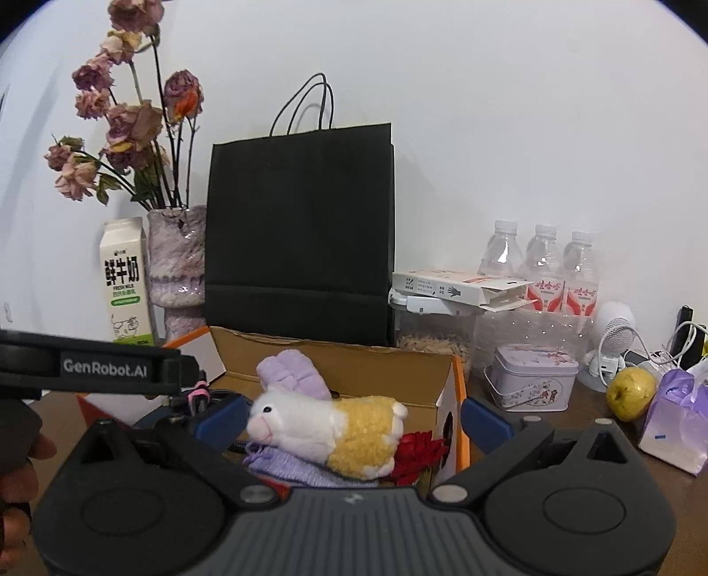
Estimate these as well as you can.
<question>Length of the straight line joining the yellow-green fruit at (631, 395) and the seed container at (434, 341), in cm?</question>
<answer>26.7 cm</answer>
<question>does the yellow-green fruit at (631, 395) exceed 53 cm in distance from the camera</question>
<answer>no</answer>
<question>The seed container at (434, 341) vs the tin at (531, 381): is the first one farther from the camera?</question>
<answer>yes</answer>
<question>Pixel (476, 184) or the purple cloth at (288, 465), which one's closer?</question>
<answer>the purple cloth at (288, 465)</answer>
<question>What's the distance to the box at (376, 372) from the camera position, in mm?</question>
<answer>378 mm</answer>
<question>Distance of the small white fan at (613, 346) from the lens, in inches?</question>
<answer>14.7 in</answer>
